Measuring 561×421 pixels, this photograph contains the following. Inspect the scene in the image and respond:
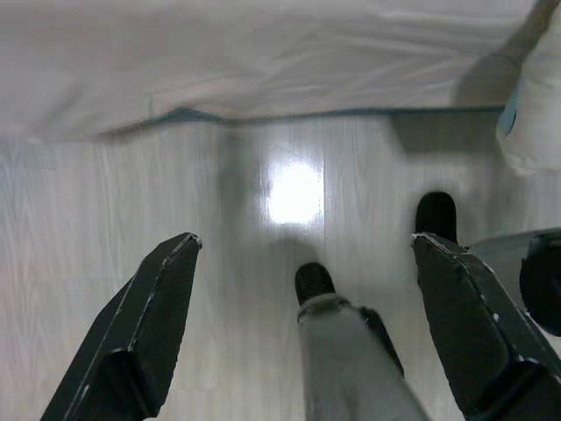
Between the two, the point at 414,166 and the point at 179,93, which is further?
the point at 414,166

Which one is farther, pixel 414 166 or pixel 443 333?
pixel 414 166

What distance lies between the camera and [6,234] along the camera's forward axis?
2.045 ft

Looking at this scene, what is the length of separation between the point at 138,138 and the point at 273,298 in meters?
0.37

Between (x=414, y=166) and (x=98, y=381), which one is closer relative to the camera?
(x=98, y=381)

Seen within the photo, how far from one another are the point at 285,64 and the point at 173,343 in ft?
0.86

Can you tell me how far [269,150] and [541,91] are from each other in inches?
16.30

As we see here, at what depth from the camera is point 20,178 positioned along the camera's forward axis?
616 mm

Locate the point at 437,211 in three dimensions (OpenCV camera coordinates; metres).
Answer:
(0.245, 0.004, 0.575)

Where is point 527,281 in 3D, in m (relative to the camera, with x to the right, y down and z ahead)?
(0.215, 0.064, 0.317)

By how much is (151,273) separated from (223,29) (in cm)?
21.5

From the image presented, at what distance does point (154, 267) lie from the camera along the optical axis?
0.273 feet

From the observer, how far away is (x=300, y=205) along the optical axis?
0.63 meters

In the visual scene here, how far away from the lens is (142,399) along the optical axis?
73mm

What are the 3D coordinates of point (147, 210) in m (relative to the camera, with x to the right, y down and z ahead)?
(-0.243, 0.001, 0.626)

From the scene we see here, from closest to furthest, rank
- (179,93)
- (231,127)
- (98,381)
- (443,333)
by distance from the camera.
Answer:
(98,381)
(443,333)
(179,93)
(231,127)

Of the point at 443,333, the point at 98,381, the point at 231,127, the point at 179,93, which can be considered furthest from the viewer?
the point at 231,127

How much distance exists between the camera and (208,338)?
2.113ft

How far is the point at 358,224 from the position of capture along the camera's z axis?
2.110 feet

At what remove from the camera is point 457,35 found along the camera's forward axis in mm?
268

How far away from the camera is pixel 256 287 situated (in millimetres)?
642

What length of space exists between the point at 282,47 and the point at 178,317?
0.782 ft

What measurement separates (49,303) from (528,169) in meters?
0.75
